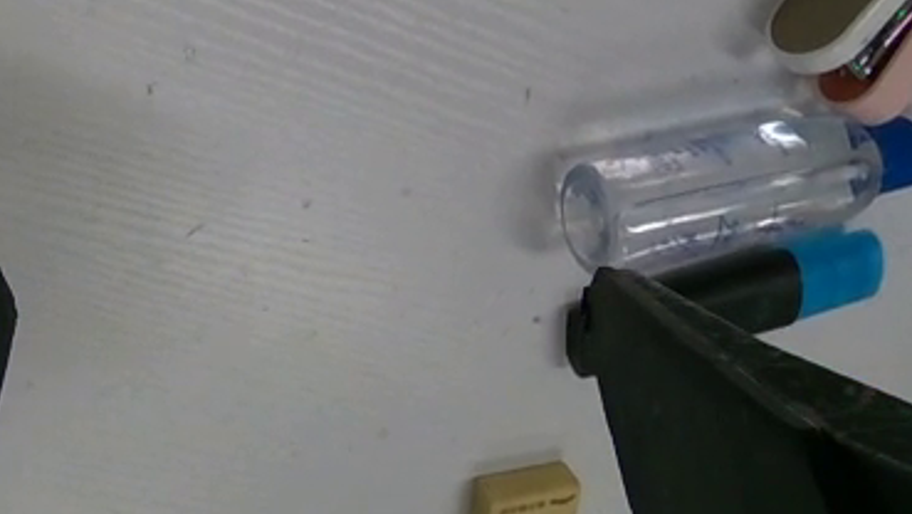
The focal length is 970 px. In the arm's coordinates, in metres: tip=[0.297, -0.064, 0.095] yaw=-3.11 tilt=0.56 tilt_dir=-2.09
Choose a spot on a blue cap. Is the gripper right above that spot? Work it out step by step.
Blue cap: pixel (841, 265)
Going straight down, the gripper lands at: (193, 105)
Error right in the picture ≈ 0.198 m
Error up in the picture ≈ -0.072 m
Picture right, in the arm's axes = (cos(yaw), sin(yaw)) = (cos(-3.11), sin(-3.11)) = (-1.000, -0.032)
Picture up, in the arm's axes = (-sin(yaw), cos(yaw)) = (0.032, -1.000)
Move = error right × picture right + error up × picture up = 0.198 × (-1.000, -0.032) + (-0.072) × (0.032, -1.000) = (-0.200, 0.066) m
Goal = tip + move = (0.297, -0.064) + (-0.200, 0.066) = (0.097, 0.002) m
Length of the move = √((-0.200)² + 0.066²) = 0.211 m
Lined up (within 0.02 m)? 0.211 ≥ 0.02, so no
